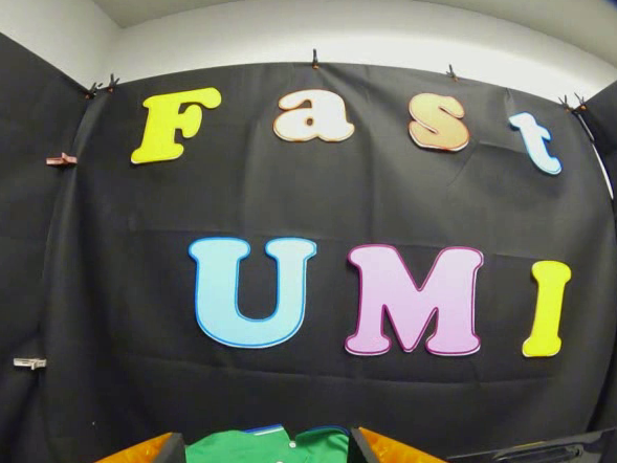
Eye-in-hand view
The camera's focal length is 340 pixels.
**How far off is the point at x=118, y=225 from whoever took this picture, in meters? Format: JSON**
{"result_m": 0.900}

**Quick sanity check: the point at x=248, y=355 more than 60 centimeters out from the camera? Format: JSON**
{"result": true}

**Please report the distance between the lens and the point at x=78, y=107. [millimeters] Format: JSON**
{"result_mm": 951}

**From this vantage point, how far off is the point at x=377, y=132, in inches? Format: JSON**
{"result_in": 39.0}

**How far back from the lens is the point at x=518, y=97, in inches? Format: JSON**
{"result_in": 41.0}

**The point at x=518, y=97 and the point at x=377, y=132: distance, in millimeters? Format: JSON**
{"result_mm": 665}

